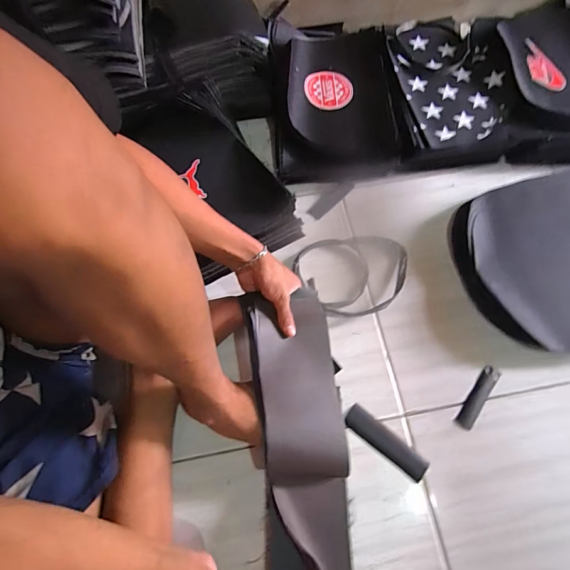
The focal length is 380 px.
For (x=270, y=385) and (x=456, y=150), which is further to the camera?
(x=456, y=150)

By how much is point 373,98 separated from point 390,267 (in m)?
0.325

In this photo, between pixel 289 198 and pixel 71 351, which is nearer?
pixel 71 351

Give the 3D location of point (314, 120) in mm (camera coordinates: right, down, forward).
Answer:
(53, -301, 685)

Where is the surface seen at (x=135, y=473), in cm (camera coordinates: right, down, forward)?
(-18.1, 22.8, 45.5)

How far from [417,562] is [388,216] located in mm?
509

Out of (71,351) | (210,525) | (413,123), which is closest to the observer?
(71,351)

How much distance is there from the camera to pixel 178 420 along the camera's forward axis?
1.769 feet

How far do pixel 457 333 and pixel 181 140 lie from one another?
55.3cm

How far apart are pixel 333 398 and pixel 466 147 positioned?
1.637 feet

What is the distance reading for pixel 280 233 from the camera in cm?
61.6

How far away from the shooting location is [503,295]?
23.56 inches

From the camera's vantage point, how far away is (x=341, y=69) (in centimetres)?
73.3

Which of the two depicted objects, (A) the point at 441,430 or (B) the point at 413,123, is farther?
(B) the point at 413,123

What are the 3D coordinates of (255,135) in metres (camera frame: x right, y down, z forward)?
(-0.057, -0.292, 0.736)

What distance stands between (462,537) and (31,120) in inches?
24.44

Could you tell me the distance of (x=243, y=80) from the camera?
2.279 ft

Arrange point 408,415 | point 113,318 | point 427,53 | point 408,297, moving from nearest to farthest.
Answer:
point 113,318, point 408,415, point 408,297, point 427,53

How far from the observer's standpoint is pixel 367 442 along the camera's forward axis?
537 millimetres

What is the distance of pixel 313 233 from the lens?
25.67 inches

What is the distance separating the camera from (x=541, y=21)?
2.492ft

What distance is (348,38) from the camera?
78.7 centimetres

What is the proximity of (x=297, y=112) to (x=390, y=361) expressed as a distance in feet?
1.494
